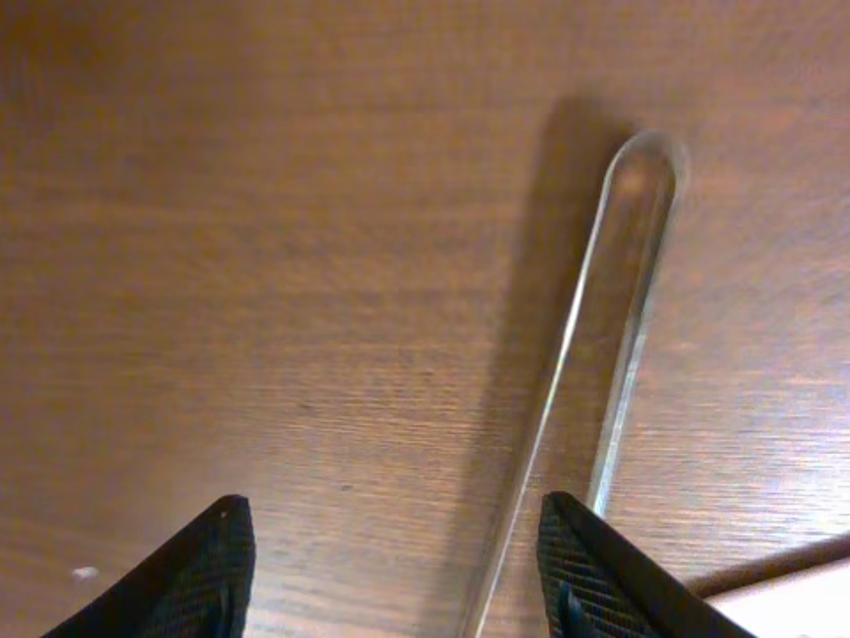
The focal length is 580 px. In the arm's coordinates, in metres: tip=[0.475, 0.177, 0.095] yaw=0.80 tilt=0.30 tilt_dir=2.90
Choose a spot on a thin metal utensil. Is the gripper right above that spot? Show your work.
Thin metal utensil: pixel (652, 142)
Spot straight below the gripper: (445, 362)
Error right in the picture ≈ 0.061 m
Error up in the picture ≈ 0.072 m
Picture right, in the arm's axes = (cos(yaw), sin(yaw)) = (cos(0.80), sin(0.80)) = (0.697, 0.717)
Picture up, in the arm's axes = (-sin(yaw), cos(yaw)) = (-0.717, 0.697)
Move = error right × picture right + error up × picture up = 0.061 × (0.697, 0.717) + 0.072 × (-0.717, 0.697) = (-0.009, 0.094) m
Goal = tip + move = (0.475, 0.177) + (-0.009, 0.094) = (0.466, 0.271) m
Length of the move = √((-0.009)² + 0.094²) = 0.094 m
Lined up (within 0.02 m)? 0.094 ≥ 0.02, so no
